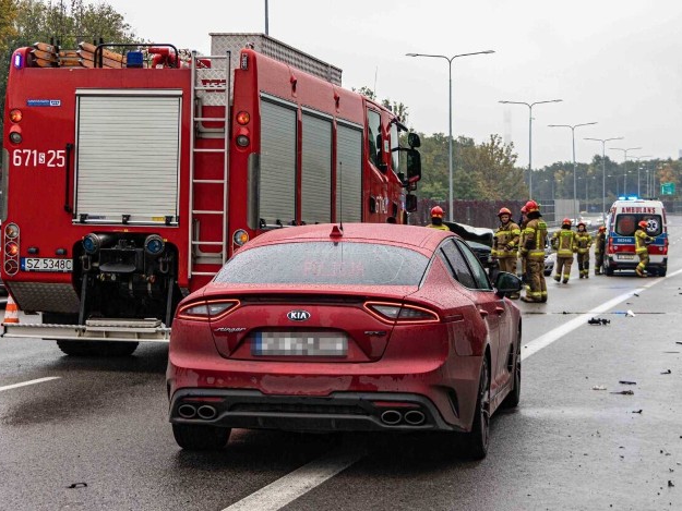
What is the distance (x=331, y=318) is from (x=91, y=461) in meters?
1.65

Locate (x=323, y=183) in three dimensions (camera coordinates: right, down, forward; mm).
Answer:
(-182, -753, 13322)

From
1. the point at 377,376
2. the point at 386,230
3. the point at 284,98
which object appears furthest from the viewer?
the point at 284,98

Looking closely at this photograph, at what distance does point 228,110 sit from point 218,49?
1.35m

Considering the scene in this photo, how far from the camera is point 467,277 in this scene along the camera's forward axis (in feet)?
26.9

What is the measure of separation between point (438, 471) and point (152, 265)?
5065mm

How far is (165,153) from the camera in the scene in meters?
11.4

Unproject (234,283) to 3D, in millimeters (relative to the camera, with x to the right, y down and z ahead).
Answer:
(-596, 158, 7109)

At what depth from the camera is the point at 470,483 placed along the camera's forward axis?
21.8ft

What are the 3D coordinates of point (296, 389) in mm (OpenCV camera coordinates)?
(-232, 695, 6595)

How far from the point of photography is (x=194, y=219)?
11375 mm

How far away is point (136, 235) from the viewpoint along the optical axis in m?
11.5

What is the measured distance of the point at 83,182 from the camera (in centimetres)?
1159

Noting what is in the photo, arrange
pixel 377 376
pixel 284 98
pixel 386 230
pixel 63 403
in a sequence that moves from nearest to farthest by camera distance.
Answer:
pixel 377 376
pixel 386 230
pixel 63 403
pixel 284 98

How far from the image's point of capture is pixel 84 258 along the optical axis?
1151 cm

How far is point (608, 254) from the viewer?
122 feet

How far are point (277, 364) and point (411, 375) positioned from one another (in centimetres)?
71

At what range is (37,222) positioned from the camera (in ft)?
38.2

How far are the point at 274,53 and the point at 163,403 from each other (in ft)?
14.9

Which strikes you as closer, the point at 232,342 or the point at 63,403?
the point at 232,342

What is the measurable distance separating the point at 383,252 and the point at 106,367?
5.31 meters

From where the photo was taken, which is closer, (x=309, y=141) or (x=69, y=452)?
(x=69, y=452)
